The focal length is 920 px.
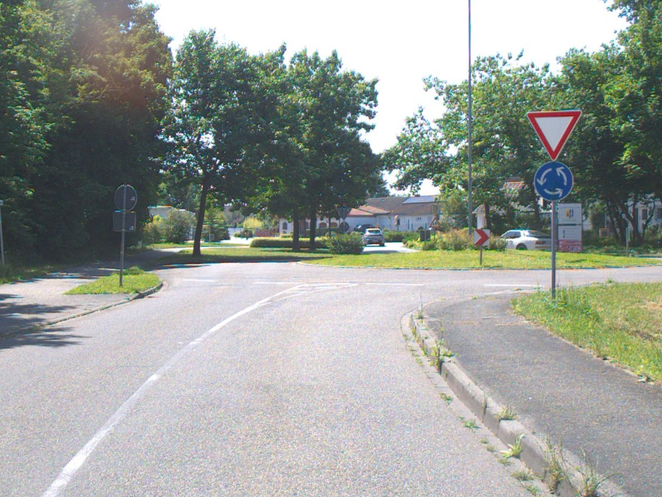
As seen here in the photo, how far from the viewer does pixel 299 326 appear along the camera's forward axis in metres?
14.7

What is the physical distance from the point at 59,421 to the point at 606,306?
1230cm

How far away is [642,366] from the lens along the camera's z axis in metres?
9.46

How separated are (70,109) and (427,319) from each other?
22974mm

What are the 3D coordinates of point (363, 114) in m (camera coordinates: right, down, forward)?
(2.07, -8.18, 59.21)

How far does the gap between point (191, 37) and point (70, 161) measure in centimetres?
949

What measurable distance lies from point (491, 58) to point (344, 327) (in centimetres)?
4046

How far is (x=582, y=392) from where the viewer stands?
323 inches

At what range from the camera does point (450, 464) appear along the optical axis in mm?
6228

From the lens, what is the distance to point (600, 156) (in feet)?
167

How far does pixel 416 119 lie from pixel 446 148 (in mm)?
3954

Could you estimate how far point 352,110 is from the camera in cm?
5783

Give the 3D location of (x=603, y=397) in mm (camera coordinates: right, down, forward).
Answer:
(2305, 1198, 8001)

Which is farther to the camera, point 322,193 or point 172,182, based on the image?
point 322,193

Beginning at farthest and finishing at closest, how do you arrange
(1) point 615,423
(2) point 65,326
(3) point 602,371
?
1. (2) point 65,326
2. (3) point 602,371
3. (1) point 615,423

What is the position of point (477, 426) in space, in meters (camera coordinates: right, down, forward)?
(1.16, 1.34, 7.44)

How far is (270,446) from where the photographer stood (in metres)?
6.70

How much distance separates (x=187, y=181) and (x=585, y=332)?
38.7 m

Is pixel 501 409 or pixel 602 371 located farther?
pixel 602 371

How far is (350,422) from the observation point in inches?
298

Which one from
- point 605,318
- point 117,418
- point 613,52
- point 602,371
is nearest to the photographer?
point 117,418

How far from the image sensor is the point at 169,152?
42429mm
